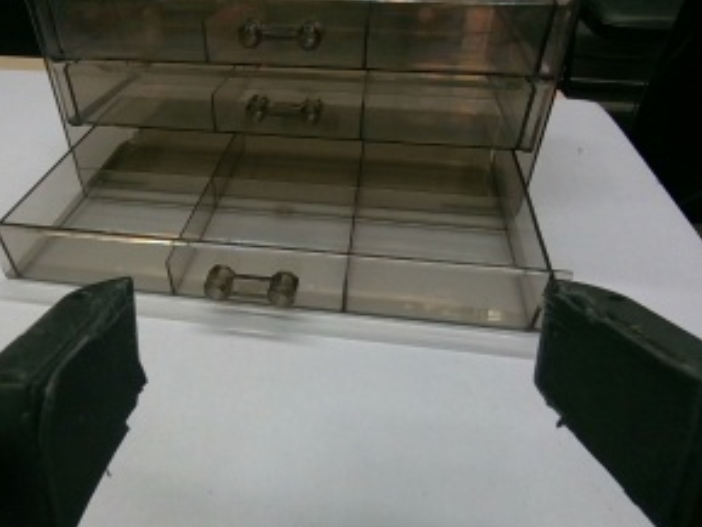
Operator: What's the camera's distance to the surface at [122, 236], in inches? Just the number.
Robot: 7.6
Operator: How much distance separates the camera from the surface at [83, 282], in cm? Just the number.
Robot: 21.4
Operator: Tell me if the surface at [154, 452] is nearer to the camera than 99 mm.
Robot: No
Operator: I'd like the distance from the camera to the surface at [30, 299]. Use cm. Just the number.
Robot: 20.7
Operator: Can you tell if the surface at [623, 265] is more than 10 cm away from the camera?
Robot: Yes
